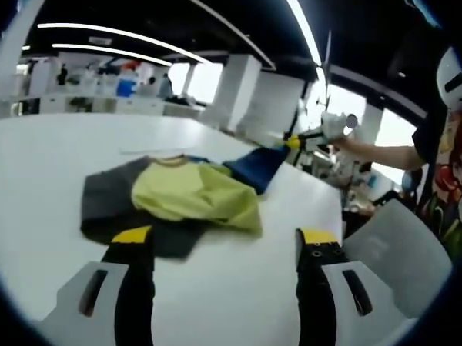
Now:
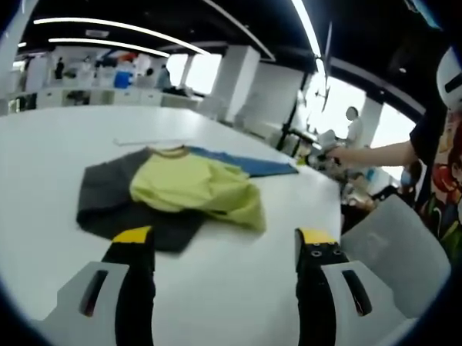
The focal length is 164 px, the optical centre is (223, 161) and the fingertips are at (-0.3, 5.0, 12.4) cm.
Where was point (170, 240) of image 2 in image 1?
[172, 246]
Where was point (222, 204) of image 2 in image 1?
[222, 211]
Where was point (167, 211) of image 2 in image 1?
[169, 219]
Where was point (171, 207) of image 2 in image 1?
[173, 216]
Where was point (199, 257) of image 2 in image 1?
[201, 264]
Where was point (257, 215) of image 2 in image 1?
[257, 219]
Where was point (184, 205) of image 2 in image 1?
[185, 214]
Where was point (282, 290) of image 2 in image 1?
[283, 295]
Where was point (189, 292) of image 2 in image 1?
[191, 297]
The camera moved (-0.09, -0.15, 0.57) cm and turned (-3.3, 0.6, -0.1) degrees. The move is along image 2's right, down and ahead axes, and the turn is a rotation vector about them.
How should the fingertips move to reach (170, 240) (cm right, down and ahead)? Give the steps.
Same point in image 1: (172, 246)
Lens distortion: too large to triangulate
Depth by eye ≈ 19.4 cm
Right of the camera ≈ -7.1 cm
Down from the camera ≈ 10.7 cm
From the fingertips = (right, down, depth) - fingertips = (-7.1, 10.7, 19.4) - (-0.3, 5.0, 12.4) = (-6.8, 5.7, 7.0) cm
Is that point where the fingertips would close? no
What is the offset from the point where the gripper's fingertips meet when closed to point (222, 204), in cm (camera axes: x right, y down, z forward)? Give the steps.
Same point in image 1: (222, 211)
Lens distortion: small
Without the rotation = (222, 211) rotated by (3.3, -0.6, 0.1) degrees = (220, 201)
Parallax in y = 201 - 204 = -3 px, too small to triangulate
Depth by eye ≈ 24.6 cm
Right of the camera ≈ -0.2 cm
Down from the camera ≈ 6.6 cm
From the fingertips = (right, down, depth) - fingertips = (-0.2, 6.6, 24.6) - (-0.3, 5.0, 12.4) = (0.1, 1.6, 12.2) cm
Is that point where the fingertips would close? no
